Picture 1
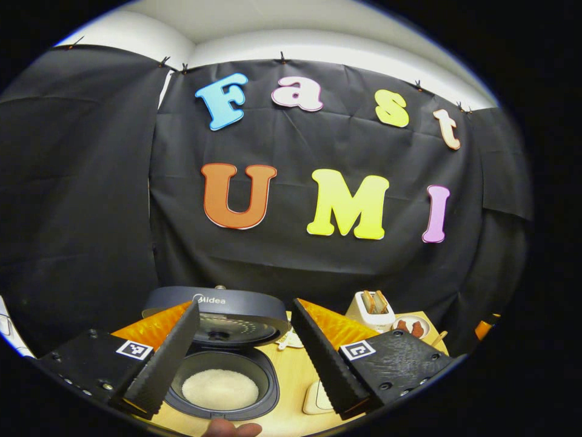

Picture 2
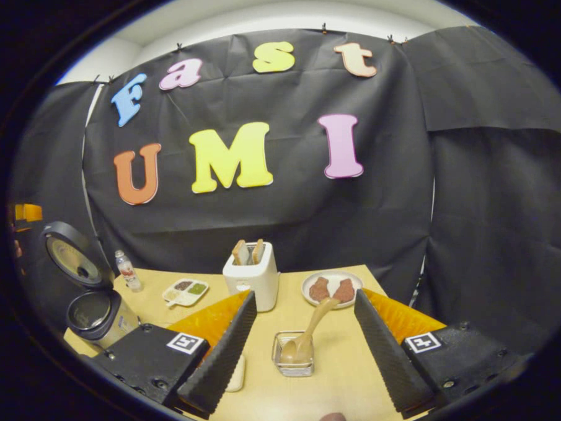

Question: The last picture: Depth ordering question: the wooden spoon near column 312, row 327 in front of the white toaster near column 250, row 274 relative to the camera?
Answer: yes

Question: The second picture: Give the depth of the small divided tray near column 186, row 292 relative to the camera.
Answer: 61 cm

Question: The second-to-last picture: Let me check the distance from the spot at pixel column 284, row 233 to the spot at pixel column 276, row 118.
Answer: 55 cm

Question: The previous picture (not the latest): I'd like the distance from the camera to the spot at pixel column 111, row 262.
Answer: 51 cm

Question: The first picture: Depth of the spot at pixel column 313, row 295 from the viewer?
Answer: 77 cm

